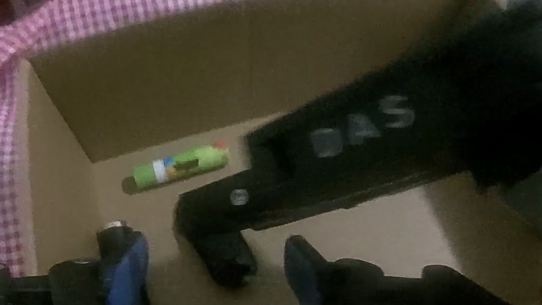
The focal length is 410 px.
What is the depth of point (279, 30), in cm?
21.4
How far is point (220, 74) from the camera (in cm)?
22.7
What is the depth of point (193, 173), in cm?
25.6
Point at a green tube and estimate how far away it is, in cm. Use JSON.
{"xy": [208, 158], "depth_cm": 25.4}
